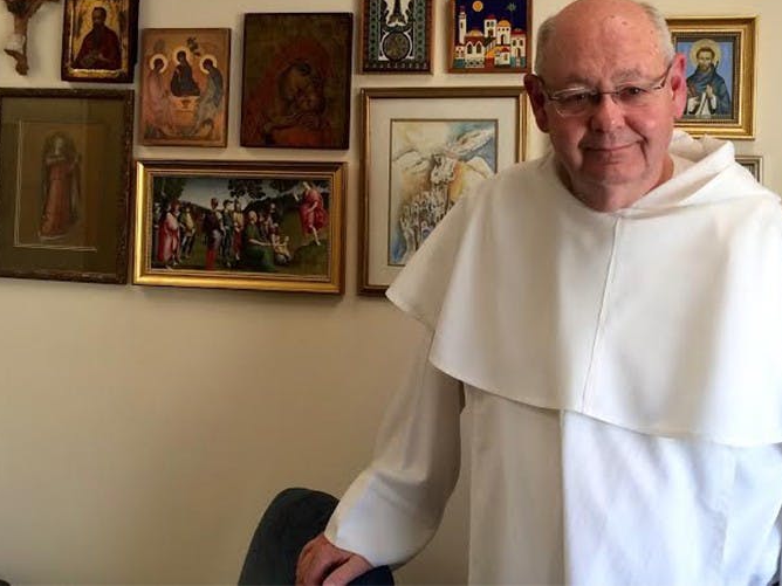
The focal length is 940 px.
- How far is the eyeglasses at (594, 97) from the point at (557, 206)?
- Looks like 0.17 m.
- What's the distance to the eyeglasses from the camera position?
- Its depth is about 1.02 m.
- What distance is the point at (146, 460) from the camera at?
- Estimated at 1.60 m.
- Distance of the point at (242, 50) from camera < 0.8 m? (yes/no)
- no
